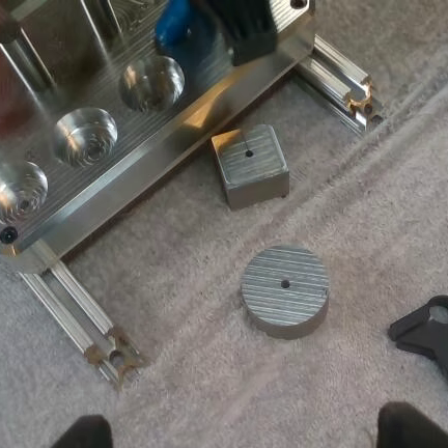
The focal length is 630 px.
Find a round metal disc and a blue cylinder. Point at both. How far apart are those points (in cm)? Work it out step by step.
Round metal disc: pixel (286, 289), depth: about 35.5 cm
Blue cylinder: pixel (177, 23), depth: about 38.2 cm
Offset in the image plane: about 17.1 cm
Depth offset = 38.2 - 35.5 = 2.7 cm
Straight-line distance = sqrt(offset in the image plane^2 + depth offset^2) = sqrt(17.1^2 + 2.7^2) = 17.3 cm
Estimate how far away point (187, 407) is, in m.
0.37
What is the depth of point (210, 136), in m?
0.41
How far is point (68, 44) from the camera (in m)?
0.41
